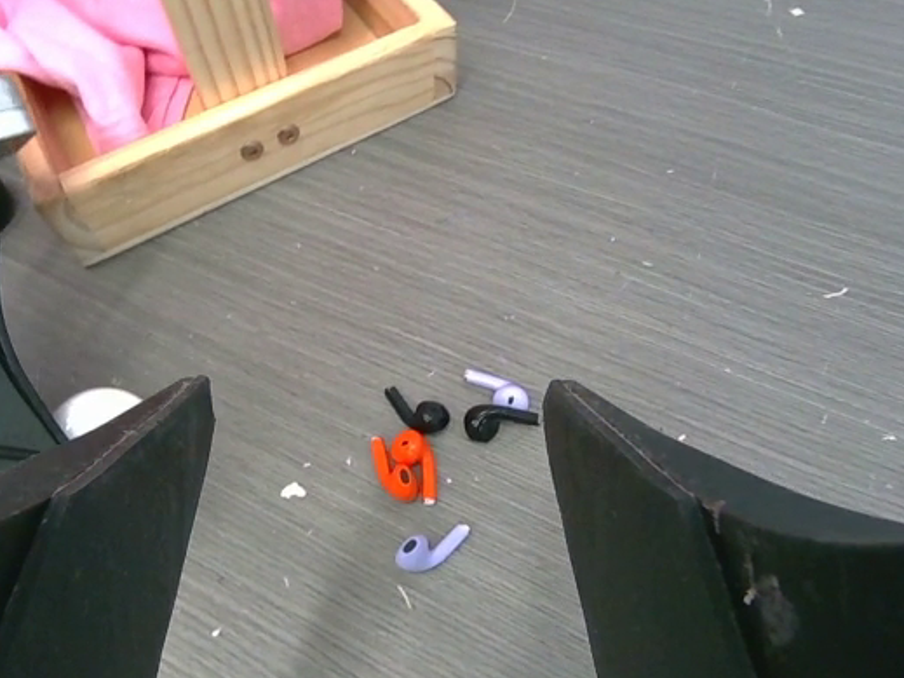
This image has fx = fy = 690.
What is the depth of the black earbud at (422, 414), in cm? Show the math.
Real size ≈ 2.7 cm
Edge pixels: (393, 404), (447, 423)
Size in the image = √((447 - 393)² + (423 - 404)²) = 57 px
Depth = focal length × real size / size in the image = 690 × 2.7 / 57 = 32.7 cm
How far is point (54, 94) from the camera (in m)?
0.41
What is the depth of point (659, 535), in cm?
8.8
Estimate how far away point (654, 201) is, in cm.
36.0
